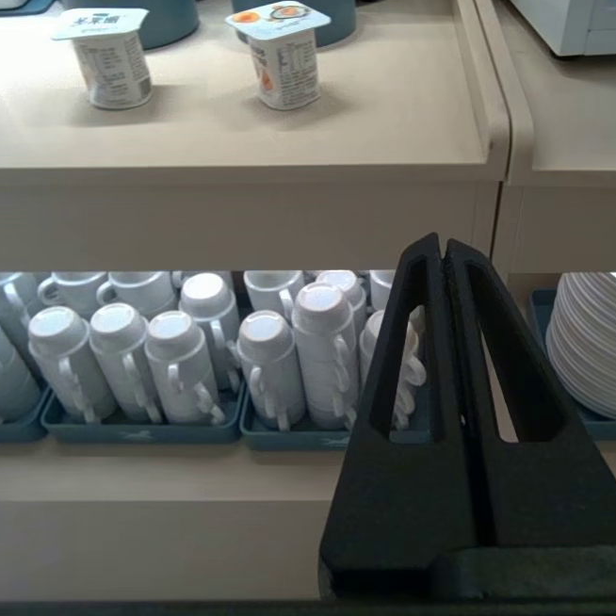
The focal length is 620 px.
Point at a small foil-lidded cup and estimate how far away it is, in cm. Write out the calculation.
Location: (278, 25)
Opposite edges: (271, 4), (314, 101)
Size in pixels = √((314 − 271)² + (101 − 4)²) = 106 px
Real size ≈ 7.9 cm
Depth = focal length × real size ÷ size in pixels = 620 × 7.9 ÷ 106 = 46.2 cm
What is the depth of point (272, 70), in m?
0.46
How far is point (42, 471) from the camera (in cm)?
81.5
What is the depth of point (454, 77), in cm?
52.6
